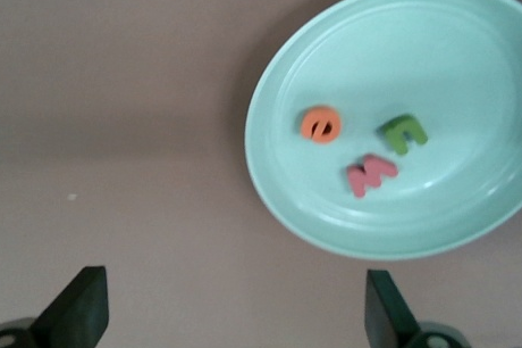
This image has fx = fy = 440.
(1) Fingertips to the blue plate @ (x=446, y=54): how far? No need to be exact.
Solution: I'd put it at 18 cm.
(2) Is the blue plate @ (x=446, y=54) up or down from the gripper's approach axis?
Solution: You'd move up.
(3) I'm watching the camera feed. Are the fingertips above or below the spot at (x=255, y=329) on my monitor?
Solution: The fingertips appear above the spot at (x=255, y=329) in the picture.
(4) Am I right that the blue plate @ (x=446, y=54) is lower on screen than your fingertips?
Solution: No.
